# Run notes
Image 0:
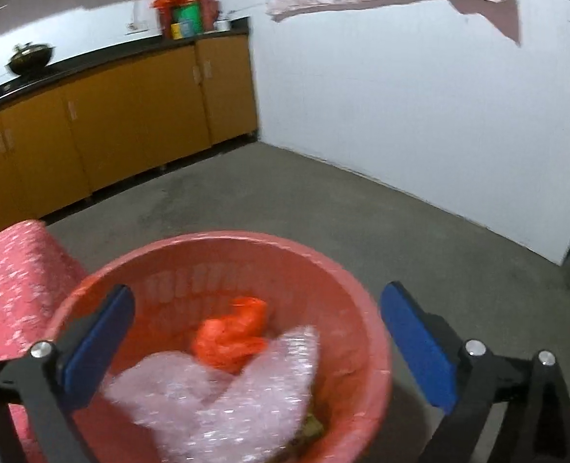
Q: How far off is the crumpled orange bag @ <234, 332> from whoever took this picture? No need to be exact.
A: 289 millimetres
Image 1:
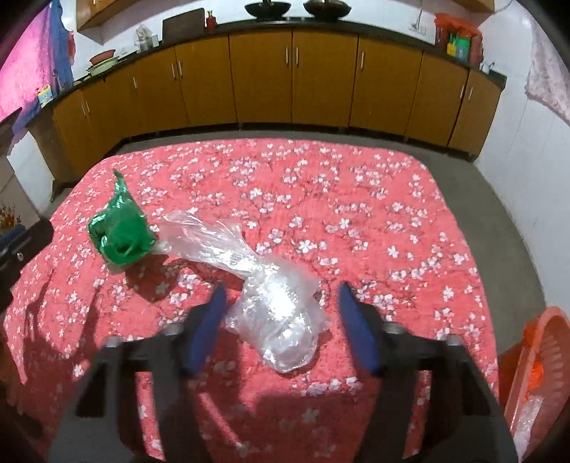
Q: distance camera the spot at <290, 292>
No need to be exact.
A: 105 millimetres
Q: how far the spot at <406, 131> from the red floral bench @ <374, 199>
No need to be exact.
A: 1422 millimetres
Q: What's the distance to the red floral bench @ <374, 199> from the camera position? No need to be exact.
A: 189 millimetres
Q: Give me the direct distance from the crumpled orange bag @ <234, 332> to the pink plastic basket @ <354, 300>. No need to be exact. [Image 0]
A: 128 millimetres
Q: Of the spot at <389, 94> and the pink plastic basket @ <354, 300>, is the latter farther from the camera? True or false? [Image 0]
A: False
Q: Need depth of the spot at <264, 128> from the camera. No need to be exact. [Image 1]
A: 1395 millimetres
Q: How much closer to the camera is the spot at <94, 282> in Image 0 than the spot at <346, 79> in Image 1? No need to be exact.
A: 788 millimetres
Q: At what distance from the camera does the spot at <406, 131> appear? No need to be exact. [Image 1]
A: 1205 millimetres
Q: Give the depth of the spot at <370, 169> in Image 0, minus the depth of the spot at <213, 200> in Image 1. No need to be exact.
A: 1199 millimetres
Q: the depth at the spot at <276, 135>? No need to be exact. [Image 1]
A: 1324 millimetres
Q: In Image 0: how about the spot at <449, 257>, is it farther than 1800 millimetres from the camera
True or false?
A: False
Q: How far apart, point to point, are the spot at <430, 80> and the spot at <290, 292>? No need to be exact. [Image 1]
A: 1536 millimetres
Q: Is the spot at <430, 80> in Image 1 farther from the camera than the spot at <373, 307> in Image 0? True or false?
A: True
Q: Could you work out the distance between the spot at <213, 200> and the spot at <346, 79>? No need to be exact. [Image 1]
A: 1282 millimetres
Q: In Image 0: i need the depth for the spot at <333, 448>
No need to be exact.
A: 132 millimetres
